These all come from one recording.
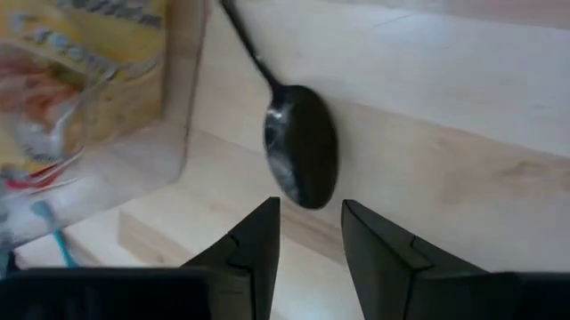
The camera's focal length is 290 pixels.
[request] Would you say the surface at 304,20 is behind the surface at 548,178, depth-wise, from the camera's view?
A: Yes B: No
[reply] A
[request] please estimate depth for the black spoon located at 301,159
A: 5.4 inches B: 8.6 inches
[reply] A
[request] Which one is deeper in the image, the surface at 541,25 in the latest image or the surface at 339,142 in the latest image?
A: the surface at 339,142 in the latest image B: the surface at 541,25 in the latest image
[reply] A
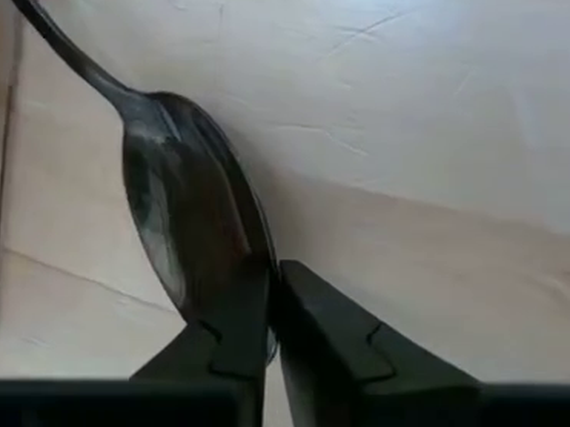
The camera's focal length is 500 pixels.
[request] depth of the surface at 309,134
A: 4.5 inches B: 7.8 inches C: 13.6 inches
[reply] A
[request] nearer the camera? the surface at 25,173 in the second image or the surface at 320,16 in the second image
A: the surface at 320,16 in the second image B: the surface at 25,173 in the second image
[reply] A
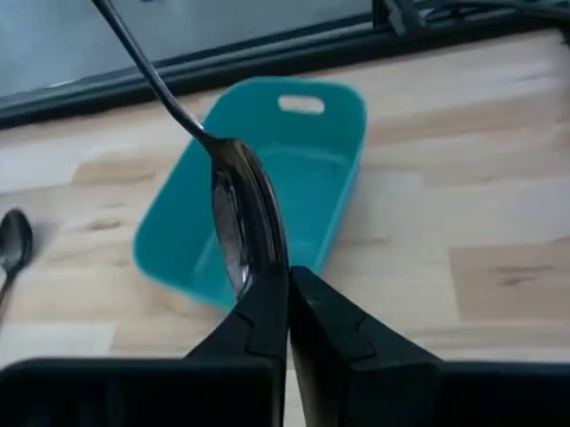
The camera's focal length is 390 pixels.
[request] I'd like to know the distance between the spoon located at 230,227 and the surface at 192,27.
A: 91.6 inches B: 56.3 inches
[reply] A
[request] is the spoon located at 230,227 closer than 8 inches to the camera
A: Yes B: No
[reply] A
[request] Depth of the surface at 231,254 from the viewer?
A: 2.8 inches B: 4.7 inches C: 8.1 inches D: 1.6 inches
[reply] B
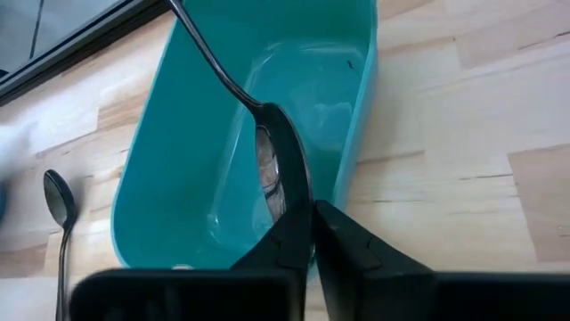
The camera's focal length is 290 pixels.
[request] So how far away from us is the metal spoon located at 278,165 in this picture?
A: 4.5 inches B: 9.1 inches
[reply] A
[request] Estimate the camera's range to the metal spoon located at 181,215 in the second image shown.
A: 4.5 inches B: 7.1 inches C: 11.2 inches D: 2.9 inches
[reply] A
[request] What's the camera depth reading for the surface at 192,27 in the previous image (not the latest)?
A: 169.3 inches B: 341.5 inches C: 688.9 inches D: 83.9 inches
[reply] D
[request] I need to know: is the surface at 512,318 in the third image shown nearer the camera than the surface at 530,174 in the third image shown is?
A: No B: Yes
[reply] B
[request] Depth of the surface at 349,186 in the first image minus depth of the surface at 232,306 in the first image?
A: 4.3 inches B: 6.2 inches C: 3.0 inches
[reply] A
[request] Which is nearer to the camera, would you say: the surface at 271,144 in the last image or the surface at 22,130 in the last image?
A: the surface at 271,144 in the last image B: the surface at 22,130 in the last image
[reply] A
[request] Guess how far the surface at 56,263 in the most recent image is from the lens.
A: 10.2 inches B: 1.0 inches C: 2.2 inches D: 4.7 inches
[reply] A
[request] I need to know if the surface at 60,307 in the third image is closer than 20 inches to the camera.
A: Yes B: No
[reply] A
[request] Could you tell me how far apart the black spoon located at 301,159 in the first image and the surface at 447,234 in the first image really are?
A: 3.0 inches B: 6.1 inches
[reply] A
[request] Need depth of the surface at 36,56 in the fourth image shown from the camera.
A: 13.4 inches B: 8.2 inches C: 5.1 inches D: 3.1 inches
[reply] A
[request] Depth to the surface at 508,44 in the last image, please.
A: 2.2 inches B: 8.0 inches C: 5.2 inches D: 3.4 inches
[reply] C
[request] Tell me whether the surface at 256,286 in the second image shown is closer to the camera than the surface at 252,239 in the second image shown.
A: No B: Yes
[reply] B
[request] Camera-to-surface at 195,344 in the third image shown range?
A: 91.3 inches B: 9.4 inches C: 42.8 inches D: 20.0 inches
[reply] B
